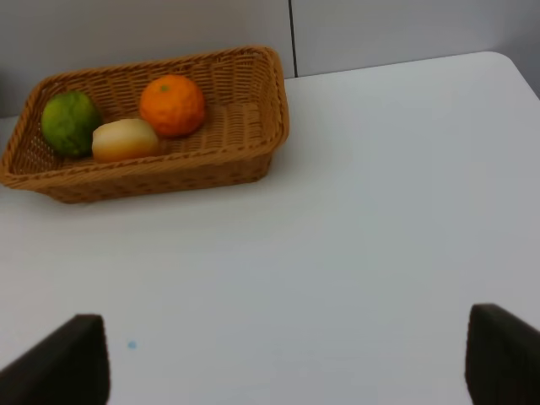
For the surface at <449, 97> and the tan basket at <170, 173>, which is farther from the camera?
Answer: The surface at <449, 97> is deeper.
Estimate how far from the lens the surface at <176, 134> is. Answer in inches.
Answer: Estimated at 23.0 inches.
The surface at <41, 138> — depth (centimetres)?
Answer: The surface at <41, 138> sits about 57.8 centimetres away.
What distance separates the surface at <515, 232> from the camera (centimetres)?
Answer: 45.9 centimetres or so.
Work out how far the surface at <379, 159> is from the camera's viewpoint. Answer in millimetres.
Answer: That's 552 millimetres.
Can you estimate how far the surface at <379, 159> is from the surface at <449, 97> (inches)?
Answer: Just about 5.4 inches.
